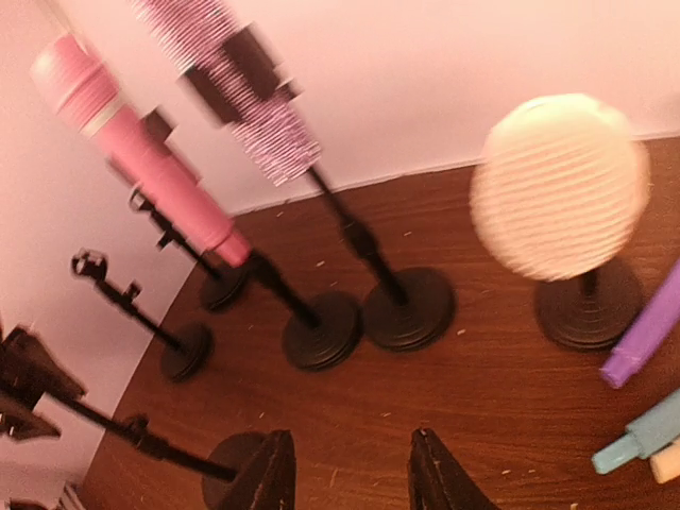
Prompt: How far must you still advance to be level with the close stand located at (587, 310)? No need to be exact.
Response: 0.17 m.

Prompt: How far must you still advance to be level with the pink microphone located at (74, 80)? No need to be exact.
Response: 0.13 m.

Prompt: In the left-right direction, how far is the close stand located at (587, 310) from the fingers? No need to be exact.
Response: 0.22 m to the right.

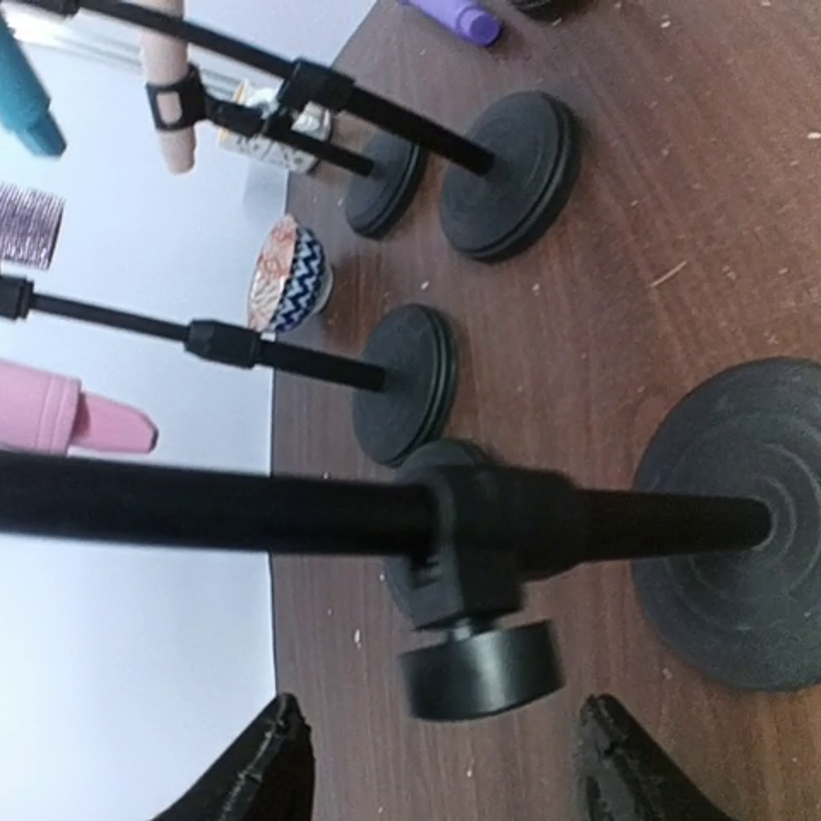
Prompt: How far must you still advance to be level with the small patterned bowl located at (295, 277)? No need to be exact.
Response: 0.42 m.

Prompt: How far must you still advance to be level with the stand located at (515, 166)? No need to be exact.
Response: 0.27 m.

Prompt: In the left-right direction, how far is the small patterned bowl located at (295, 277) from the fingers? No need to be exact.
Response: 0.13 m to the left.

